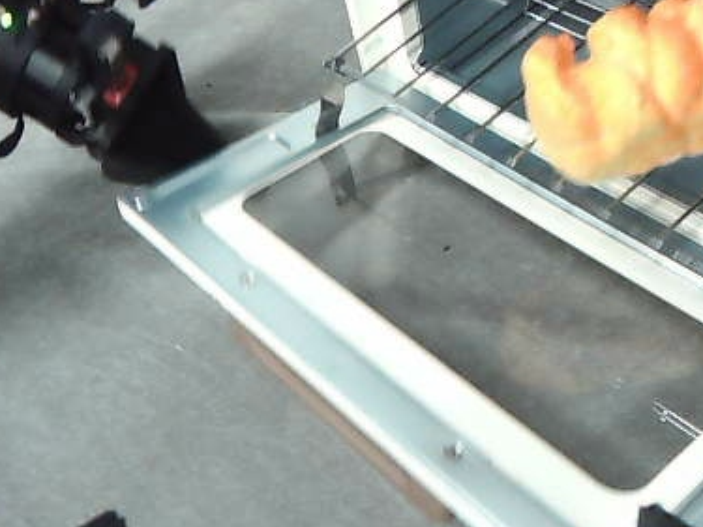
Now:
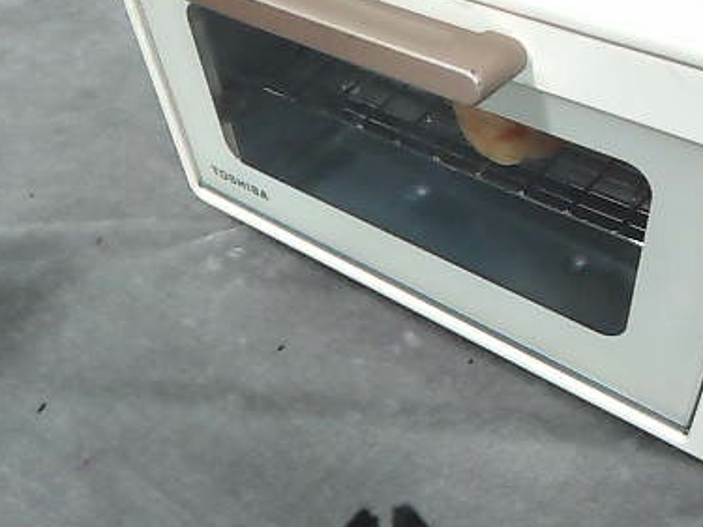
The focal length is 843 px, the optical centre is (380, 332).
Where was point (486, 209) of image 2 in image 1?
hidden
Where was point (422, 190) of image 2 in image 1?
hidden
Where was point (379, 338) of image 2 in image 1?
[551, 246]
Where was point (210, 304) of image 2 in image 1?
[378, 202]
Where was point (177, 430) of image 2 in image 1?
hidden
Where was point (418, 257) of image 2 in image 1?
hidden
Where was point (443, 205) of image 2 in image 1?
hidden
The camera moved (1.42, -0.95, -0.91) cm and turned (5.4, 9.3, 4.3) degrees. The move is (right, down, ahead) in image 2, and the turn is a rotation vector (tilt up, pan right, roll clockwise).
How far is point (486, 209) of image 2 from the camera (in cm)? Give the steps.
In image 1: hidden, so can't triangulate
Estimated depth ≈ 44.4 cm
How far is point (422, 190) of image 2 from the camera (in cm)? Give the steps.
In image 1: hidden, so can't triangulate
Estimated depth ≈ 46.3 cm
